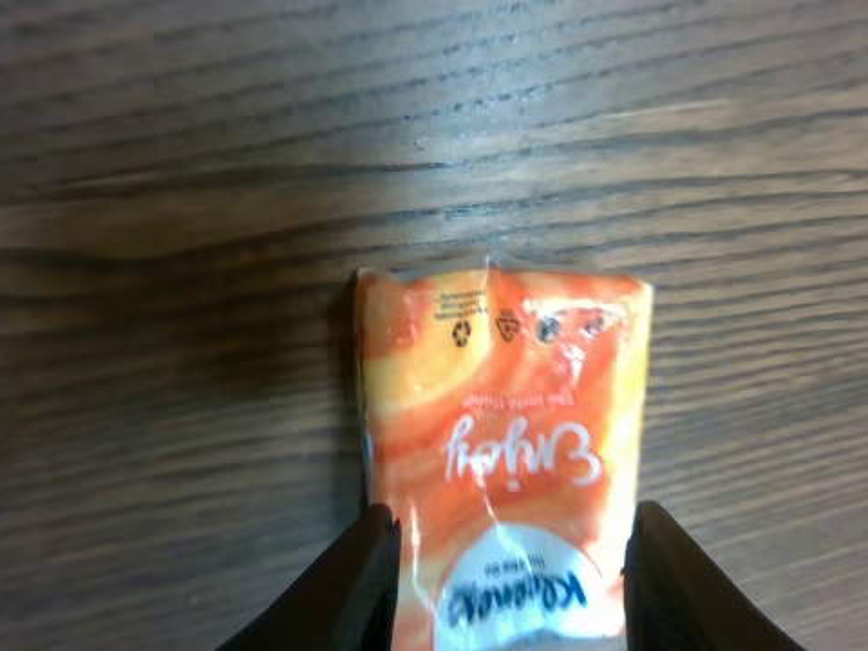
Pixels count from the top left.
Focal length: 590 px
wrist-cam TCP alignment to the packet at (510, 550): right: 0.002 meters, down: 0.012 meters
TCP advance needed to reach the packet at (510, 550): 0.008 meters
